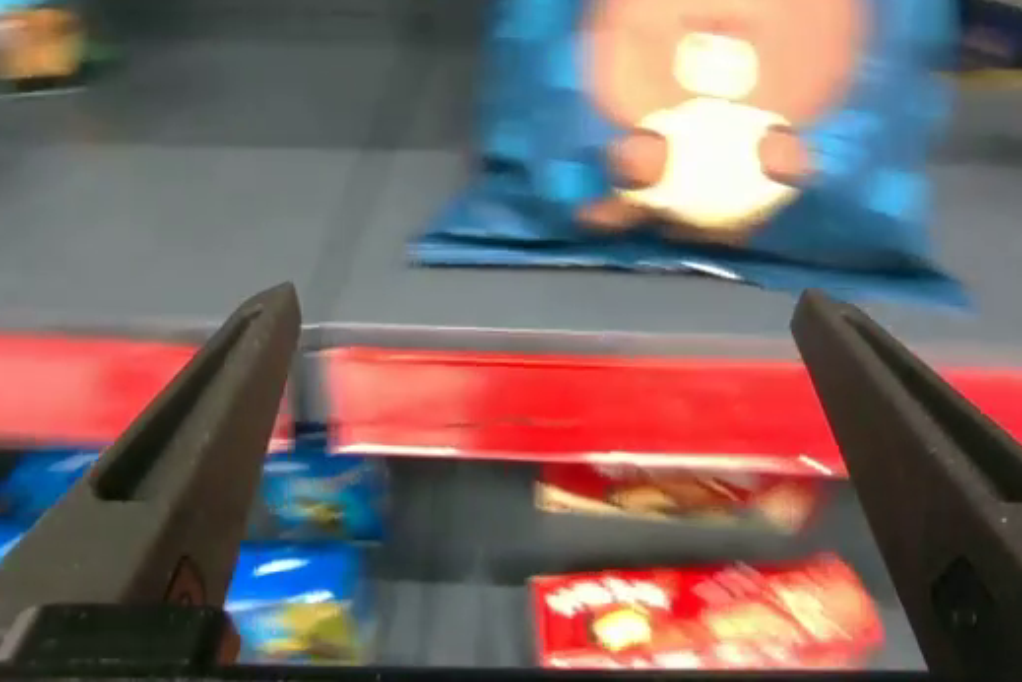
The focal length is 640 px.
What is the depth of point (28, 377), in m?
0.237
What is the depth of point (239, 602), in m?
0.456
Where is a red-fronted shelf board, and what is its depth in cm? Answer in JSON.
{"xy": [715, 412], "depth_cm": 23.2}
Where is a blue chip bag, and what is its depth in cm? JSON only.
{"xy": [715, 103], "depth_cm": 21.8}
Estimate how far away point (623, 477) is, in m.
0.613
